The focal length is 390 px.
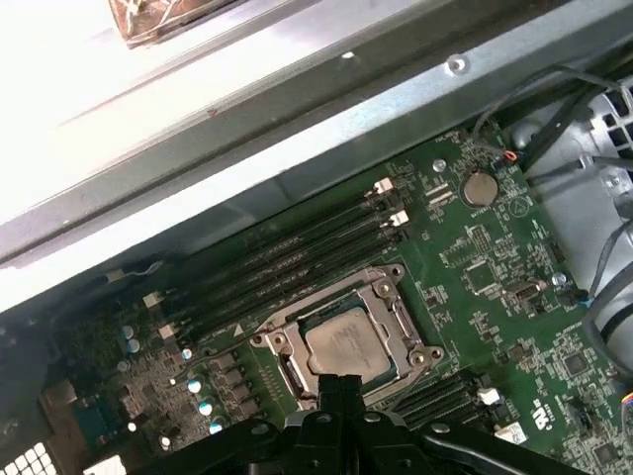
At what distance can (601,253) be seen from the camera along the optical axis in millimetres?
244

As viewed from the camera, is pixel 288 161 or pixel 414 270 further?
pixel 414 270

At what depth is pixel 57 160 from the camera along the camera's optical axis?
0.267 metres

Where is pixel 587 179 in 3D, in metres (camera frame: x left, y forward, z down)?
(-0.178, 0.253, -0.041)

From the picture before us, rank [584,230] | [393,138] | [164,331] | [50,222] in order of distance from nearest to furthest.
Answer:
[50,222]
[393,138]
[164,331]
[584,230]

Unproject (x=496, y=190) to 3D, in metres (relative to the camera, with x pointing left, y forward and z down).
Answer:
(-0.108, 0.233, -0.031)

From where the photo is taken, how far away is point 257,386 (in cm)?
23.9

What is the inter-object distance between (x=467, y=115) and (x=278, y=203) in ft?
0.397

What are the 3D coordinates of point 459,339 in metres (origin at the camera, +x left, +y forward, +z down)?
(-0.089, 0.238, 0.060)

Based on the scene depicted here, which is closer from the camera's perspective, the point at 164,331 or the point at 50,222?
the point at 50,222

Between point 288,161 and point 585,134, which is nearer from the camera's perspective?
point 288,161

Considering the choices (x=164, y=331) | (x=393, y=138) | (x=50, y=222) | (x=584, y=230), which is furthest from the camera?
(x=584, y=230)

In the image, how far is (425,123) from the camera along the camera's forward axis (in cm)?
19.4

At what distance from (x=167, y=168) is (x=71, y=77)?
243mm

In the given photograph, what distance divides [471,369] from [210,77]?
254 millimetres

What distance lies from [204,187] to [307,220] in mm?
149

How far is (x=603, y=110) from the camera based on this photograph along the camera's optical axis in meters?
0.239

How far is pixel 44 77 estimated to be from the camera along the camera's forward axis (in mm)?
268

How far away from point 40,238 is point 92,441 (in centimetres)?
19.3

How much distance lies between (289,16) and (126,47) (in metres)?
0.114

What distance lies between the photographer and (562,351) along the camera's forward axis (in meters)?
0.238

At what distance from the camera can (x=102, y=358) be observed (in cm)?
23.9

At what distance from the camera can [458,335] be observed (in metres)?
0.238
